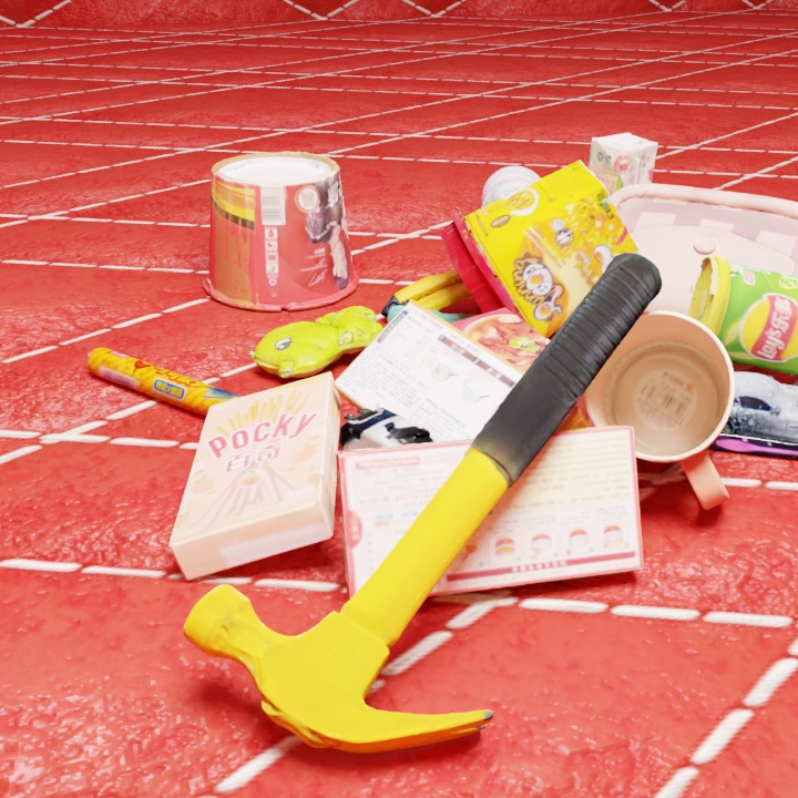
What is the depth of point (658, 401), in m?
0.562
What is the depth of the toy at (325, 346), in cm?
76.3
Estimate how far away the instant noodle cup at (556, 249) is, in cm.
78.5
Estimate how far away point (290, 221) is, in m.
0.838
